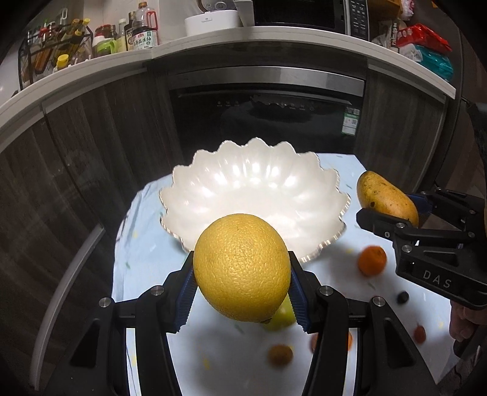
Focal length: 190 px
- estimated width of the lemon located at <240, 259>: 5 centimetres
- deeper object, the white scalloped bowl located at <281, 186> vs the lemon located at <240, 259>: The white scalloped bowl
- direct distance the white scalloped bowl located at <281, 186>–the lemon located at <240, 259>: 29 centimetres
